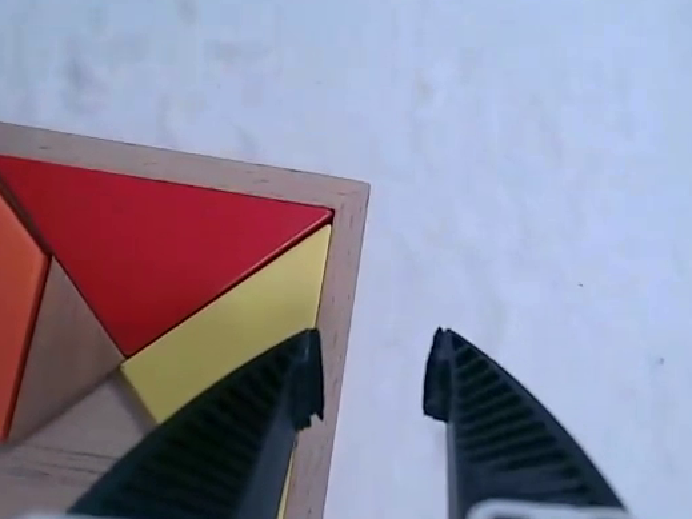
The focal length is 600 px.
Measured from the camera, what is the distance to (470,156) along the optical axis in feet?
0.61

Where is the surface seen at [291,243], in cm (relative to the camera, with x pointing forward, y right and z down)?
(16.9, -1.5, -0.4)

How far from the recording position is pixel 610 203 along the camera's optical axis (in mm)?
187

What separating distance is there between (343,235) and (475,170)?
0.160ft

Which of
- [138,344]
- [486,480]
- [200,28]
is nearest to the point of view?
[486,480]

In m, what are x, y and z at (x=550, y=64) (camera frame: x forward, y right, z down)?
(0.195, 0.067, -0.064)

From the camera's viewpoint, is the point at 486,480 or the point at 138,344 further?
the point at 138,344

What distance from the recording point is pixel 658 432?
0.571ft

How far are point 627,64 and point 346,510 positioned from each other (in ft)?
0.54

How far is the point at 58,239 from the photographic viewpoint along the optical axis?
0.540ft

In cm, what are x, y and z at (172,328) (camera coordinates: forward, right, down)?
(16.3, -4.6, 1.9)

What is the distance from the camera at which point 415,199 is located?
18.3cm

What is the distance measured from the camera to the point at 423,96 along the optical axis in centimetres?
19.0

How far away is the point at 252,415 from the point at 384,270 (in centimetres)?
8.6

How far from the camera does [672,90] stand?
197 mm

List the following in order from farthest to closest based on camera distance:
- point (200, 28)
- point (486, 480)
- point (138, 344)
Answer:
point (200, 28)
point (138, 344)
point (486, 480)

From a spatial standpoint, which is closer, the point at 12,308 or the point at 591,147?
the point at 12,308

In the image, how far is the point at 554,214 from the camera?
0.608 ft

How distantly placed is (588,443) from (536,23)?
0.438ft

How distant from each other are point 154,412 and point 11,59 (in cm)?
11.2

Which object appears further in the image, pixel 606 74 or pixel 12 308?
pixel 606 74

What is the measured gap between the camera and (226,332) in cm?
16.2

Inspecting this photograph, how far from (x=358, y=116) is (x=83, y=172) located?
0.08 metres
